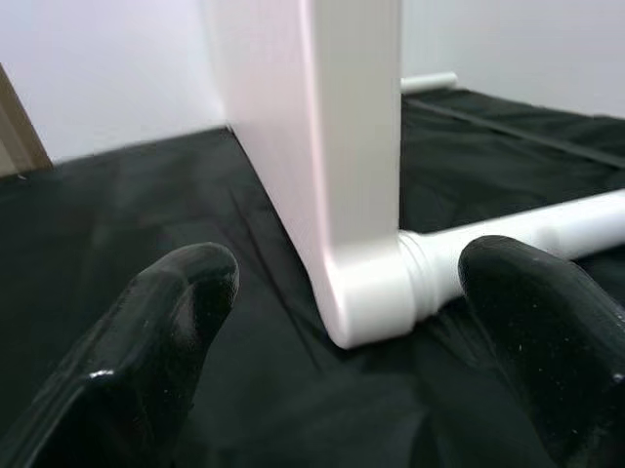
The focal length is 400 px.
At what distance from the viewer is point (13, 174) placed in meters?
0.522

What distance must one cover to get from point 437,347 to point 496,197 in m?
0.174

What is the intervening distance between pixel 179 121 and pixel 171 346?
1.882ft

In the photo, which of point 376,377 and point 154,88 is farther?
point 154,88

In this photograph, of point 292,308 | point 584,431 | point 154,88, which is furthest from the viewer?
point 154,88

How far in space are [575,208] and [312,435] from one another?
0.619ft

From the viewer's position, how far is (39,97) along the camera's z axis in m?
0.515

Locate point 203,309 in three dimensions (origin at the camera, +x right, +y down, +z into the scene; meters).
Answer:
(-0.023, 0.016, 0.081)

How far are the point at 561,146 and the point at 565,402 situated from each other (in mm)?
400

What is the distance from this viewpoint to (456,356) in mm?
174

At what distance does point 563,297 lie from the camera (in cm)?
6.7

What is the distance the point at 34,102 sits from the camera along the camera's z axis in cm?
51.5

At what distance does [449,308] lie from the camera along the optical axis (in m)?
0.197

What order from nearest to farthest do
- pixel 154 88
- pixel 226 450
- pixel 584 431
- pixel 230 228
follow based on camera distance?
pixel 584 431 < pixel 226 450 < pixel 230 228 < pixel 154 88

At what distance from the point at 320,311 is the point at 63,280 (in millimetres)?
183

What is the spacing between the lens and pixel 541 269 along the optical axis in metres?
0.074

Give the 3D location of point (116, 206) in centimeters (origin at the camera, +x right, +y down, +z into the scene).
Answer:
(-18.9, -2.6, 37.0)

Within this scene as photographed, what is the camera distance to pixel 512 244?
8.7cm

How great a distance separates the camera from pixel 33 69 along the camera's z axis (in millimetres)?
501

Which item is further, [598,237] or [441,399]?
[598,237]

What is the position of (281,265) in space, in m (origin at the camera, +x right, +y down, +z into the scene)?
(-0.023, 0.021, 0.256)

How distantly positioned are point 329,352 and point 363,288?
0.038 meters

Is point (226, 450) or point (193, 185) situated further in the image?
point (193, 185)
